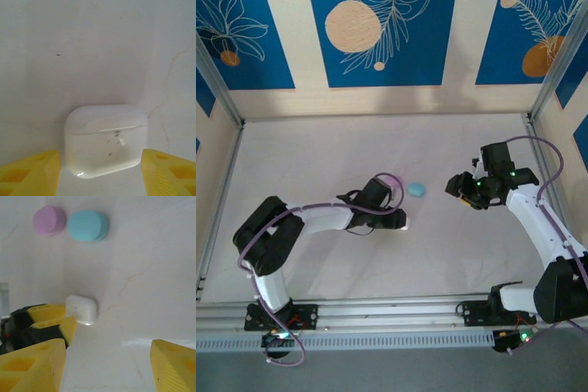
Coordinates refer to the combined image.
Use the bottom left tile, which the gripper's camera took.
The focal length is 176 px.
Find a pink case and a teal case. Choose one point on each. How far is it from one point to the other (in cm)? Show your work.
Pink case: pixel (49, 220), depth ≈ 27.4 cm
Teal case: pixel (88, 226), depth ≈ 23.6 cm
Difference across the image ≈ 6.8 cm
Depth difference = 27.4 - 23.6 = 3.8 cm
Total distance = √(difference across the image² + depth difference²) = √(6.8² + 3.8²) = 7.8 cm
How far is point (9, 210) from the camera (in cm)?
36.5
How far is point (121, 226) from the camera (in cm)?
23.7
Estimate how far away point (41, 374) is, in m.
0.06
